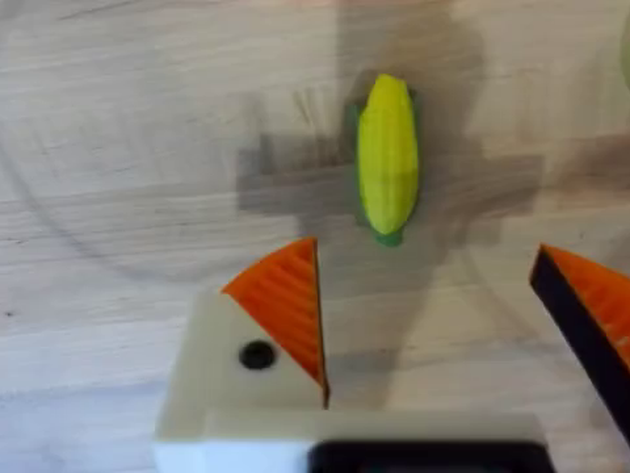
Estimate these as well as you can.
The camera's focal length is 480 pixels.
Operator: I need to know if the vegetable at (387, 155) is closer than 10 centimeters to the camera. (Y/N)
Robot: N
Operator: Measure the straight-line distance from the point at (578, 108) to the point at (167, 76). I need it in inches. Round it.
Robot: 9
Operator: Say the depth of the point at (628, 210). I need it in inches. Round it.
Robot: 12
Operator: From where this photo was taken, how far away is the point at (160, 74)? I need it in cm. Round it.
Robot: 26
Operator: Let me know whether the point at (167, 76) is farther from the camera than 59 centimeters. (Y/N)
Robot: N
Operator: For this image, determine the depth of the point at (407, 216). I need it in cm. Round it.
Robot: 27
